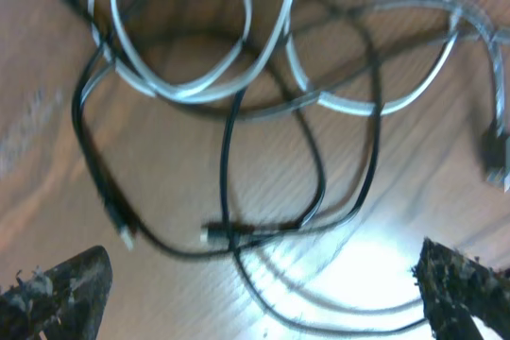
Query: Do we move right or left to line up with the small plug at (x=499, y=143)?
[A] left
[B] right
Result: B
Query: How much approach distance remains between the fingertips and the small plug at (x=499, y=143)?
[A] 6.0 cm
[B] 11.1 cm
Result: B
